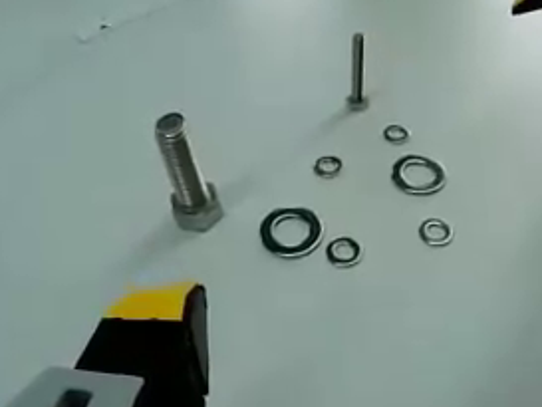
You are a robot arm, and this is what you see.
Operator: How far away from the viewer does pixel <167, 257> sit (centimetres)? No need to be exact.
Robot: 24 cm
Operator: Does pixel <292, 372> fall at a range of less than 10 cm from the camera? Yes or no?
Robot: no
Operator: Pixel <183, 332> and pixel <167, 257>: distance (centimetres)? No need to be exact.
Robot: 15 cm
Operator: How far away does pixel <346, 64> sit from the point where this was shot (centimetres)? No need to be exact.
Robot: 37 cm
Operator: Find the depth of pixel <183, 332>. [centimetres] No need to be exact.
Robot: 9 cm
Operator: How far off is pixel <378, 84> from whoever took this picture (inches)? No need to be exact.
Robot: 13 in
